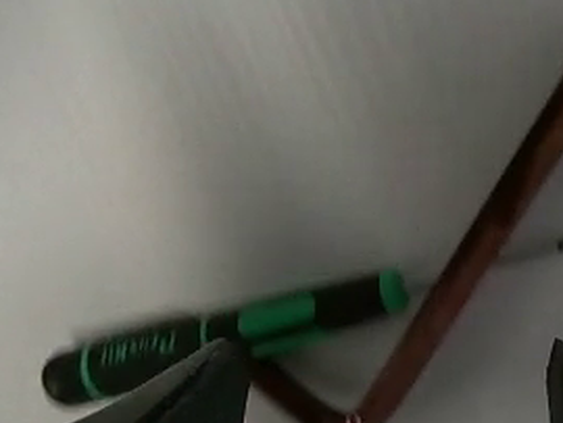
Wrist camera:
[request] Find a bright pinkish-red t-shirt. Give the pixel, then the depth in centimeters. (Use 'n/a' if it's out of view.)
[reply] n/a
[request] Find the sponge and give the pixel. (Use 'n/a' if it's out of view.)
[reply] n/a
[request] please estimate depth for the brown L-shaped hex key located at (534,155)
(Unit: centimeters)
(Use 'n/a' if it's out of view.)
[reply] 16.5
[request] distance camera the point at (536,65)
(Unit: centimeters)
[reply] 16.0
